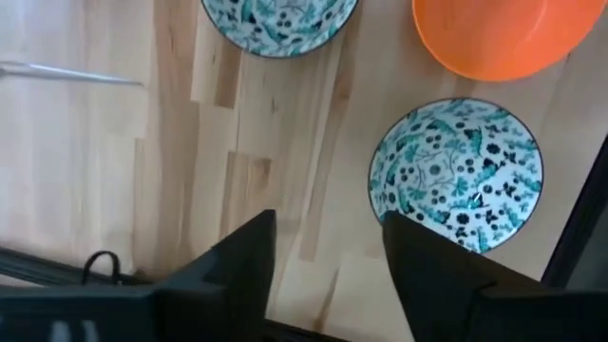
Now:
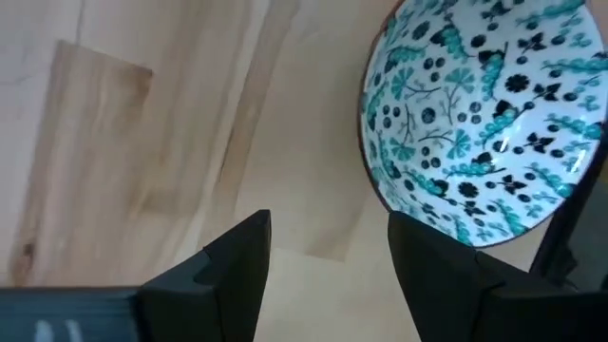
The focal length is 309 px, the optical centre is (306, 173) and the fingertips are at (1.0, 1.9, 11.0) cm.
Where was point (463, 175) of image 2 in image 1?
[461, 208]
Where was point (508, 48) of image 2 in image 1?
[481, 129]
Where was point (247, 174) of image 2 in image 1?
[324, 209]
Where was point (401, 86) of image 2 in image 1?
[412, 155]
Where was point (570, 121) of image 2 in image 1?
[523, 177]
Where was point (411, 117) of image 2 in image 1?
[422, 172]
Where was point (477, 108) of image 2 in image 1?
[470, 163]
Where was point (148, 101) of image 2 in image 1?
[270, 175]
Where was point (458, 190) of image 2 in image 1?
[456, 218]
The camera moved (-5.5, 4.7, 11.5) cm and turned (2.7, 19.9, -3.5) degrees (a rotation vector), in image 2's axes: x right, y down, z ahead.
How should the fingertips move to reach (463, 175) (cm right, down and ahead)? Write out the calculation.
In image 1: (461, 208)
Lens distortion: small
With the camera's turn undone = (461, 208) rotated by (-2.7, -19.9, 3.5) degrees = (341, 224)
Shift in x = 341 - 463 = -122 px
Pixels from centre = 341 - 306 = 35 px
Depth = (focal length * move right - pixels from centre * move ahead) / shift = (309 * (-5.5) - 35 * 11.5) / (-122) = (-1699.5 - 402.5) / (-122) = -2102 / (-122) = 17.2 cm
Right of the camera = (x - centre x) * depth / focal length = (463 - 306) * 17.2 / 309 = 8.7 cm
Down from the camera = (y - centre y) * depth / focal length = (175 - 173) * 17.2 / 309 = 0.1 cm
From the fingertips = (right, down, depth) - fingertips = (8.7, 0.1, 17.2) - (1.0, 1.9, 11.0) = (7.7, -1.8, 6.2) cm
Is that point where the fingertips would close? no
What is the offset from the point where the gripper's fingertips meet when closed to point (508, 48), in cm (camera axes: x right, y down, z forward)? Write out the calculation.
In image 1: (481, 129)
Lens distortion: small
With the camera's turn undone = (481, 129) rotated by (-2.7, -19.9, 3.5) degrees = (360, 155)
Shift in x = 360 - 508 = -148 px
Pixels from centre = 360 - 306 = 54 px
Depth = (focal length * move right - pixels from centre * move ahead) / shift = (309 * (-5.5) - 54 * 11.5) / (-148) = (-1699.5 - 621) / (-148) = -2320.5 / (-148) = 15.7 cm
Right of the camera ≈ 10.4 cm
Down from the camera ≈ -6.5 cm
From the fingertips = (right, down, depth) - fingertips = (10.4, -6.5, 15.7) - (1.0, 1.9, 11.0) = (9.4, -8.4, 4.7) cm
Is that point where the fingertips would close? no
